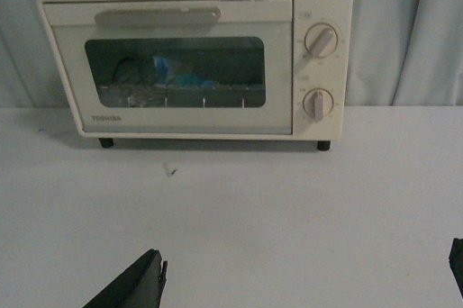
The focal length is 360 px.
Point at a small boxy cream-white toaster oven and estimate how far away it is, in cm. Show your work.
Position in the image: (127, 82)
Endpoints: (57, 63), (347, 65)
Apparent span = √((347 - 57)² + (65 - 63)²) = 290 px
Actual span ≈ 38.4 cm
Distance = focal length × actual span / apparent span = 360 × 38.4 / 290 = 47.7 cm
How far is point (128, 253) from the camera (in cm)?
39.7
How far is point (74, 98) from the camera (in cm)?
50.5
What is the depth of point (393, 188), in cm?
49.0
